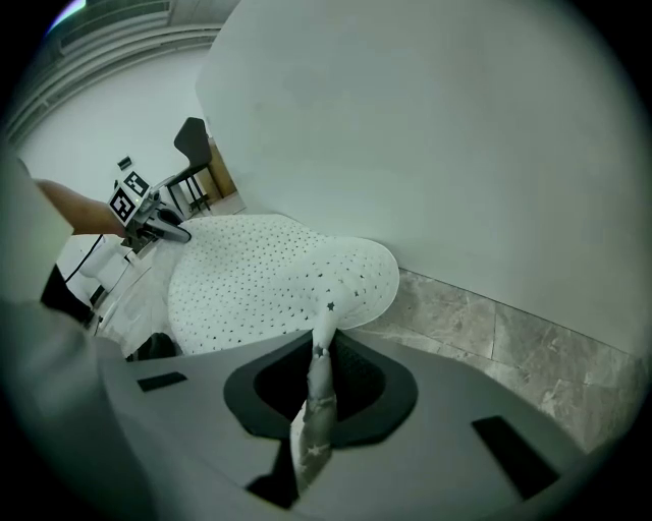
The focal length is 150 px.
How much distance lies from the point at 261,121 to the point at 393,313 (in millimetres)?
417

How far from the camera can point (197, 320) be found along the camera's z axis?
0.187 m

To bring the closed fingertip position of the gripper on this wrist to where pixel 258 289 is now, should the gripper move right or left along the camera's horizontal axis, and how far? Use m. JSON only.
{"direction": "left", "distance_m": 0.107}

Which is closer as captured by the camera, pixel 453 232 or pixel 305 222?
pixel 453 232

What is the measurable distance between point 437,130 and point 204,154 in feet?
5.577

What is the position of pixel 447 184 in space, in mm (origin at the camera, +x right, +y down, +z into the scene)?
(132, -79, 136)

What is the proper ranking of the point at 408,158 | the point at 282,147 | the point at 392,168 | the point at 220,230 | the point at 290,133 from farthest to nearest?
the point at 220,230 → the point at 282,147 → the point at 290,133 → the point at 392,168 → the point at 408,158

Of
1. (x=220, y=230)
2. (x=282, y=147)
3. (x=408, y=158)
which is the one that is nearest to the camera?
(x=408, y=158)

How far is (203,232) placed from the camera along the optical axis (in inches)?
11.60

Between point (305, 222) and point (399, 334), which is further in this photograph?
point (305, 222)

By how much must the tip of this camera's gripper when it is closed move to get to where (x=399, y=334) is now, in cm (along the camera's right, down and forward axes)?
(10.6, 5.5, 8.3)

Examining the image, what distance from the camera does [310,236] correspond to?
0.330 m

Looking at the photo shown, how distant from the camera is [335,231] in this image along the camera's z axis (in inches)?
12.59

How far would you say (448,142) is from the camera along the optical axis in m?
0.108

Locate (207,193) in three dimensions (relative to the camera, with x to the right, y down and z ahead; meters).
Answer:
(-1.467, -0.761, 1.516)

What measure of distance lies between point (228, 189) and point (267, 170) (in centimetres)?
152.2

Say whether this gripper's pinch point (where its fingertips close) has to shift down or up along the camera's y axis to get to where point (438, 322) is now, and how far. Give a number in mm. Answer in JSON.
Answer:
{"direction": "down", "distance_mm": 41}

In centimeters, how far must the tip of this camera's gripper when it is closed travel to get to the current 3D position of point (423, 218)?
18.5

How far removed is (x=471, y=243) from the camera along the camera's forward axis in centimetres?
15.5

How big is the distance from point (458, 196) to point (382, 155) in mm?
102

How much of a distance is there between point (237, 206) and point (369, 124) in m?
1.003

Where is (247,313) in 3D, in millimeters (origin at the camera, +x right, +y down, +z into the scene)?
(-119, 85, 204)

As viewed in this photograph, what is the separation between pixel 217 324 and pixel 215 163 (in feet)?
5.726

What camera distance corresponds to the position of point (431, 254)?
20.9 cm

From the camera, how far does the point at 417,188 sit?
16.4 cm

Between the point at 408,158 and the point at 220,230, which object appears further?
the point at 220,230

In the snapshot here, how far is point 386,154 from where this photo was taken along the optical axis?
0.159 metres
